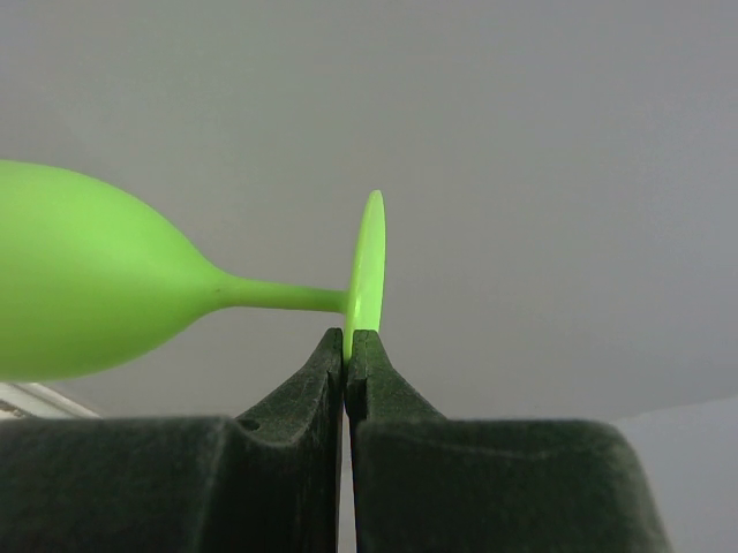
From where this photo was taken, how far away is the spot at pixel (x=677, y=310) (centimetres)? 37.0 cm.
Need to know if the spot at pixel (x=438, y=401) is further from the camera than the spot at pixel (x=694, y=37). Yes.
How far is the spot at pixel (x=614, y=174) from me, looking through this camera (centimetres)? 27.7 cm.
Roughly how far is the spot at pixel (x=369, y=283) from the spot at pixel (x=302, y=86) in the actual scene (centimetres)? 13.4 cm.
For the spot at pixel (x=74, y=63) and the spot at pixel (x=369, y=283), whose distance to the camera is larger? The spot at pixel (x=74, y=63).
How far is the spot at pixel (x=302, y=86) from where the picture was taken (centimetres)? 23.8 cm.
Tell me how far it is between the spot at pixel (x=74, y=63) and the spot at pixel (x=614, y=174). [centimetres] 30.7 cm.
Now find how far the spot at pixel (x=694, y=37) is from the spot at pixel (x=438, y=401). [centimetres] 36.2 cm.
